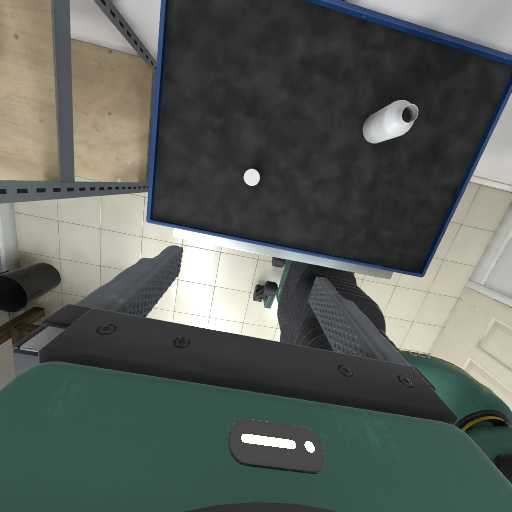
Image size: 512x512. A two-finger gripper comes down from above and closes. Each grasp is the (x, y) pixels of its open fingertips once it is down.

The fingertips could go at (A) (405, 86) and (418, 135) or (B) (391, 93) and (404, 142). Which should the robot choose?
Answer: B

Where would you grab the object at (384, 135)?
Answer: [[390, 96], [399, 143]]

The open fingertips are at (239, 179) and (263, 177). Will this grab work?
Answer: Yes

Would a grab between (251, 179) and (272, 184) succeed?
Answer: No

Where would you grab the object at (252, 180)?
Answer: [[240, 170], [262, 184]]

